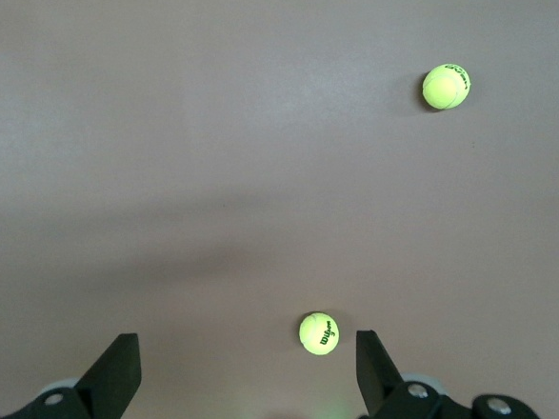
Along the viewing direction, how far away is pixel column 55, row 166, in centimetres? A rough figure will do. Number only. 61
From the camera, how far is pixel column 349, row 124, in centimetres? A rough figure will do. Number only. 61
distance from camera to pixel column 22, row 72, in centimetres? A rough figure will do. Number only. 57
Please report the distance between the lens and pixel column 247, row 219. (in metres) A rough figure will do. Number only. 0.64
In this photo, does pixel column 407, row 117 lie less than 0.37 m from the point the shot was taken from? no
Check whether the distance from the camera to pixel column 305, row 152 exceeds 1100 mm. no
